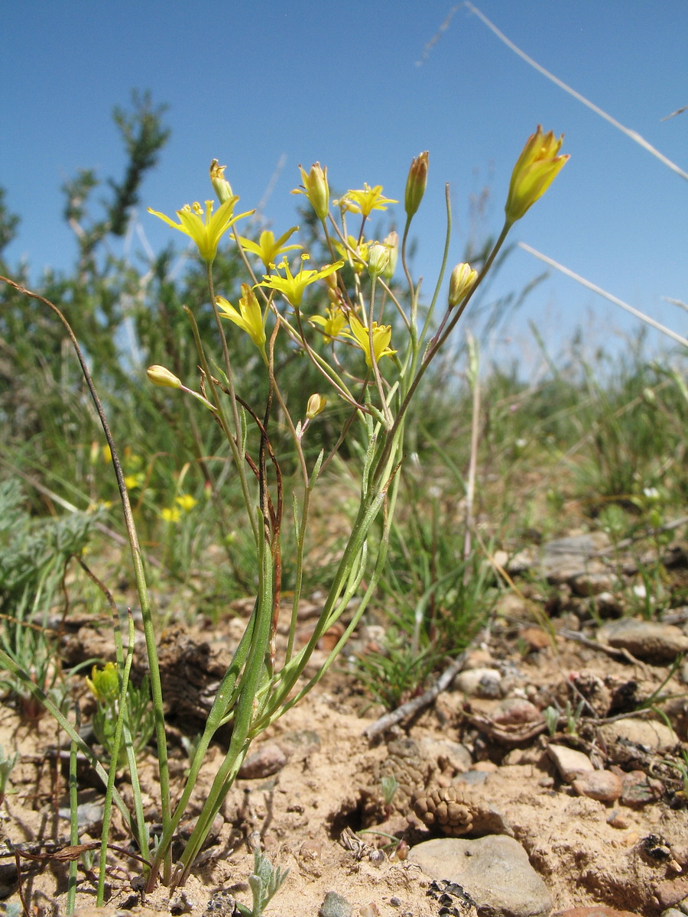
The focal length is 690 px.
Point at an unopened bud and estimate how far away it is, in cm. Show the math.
Location: (416, 183)
Opposite edges: (409, 219), (426, 150)
Size in the image = √((426 - 409)² + (219 - 150)²) = 71 px
Real size ≈ 1.5 cm
Depth = focal length · real size / size in the image = 690 · 1.5 / 71 = 14.6 cm
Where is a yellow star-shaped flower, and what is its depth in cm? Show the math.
Location: (205, 225)
Opposite edges: (150, 212), (252, 212)
Size in the image = 252 - 150 = 102 px
Real size ≈ 2.0 cm
Depth = focal length · real size / size in the image = 690 · 2.0 / 102 = 13.5 cm
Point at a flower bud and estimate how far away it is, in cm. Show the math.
Location: (533, 173)
Opposite edges: (508, 223), (553, 132)
Size in the image = √((553 - 508)² + (223 - 132)²) = 102 px
Real size ≈ 1.8 cm
Depth = focal length · real size / size in the image = 690 · 1.8 / 102 = 12.2 cm
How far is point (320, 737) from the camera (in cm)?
21.0
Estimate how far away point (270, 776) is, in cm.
19.4
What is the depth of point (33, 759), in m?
0.190
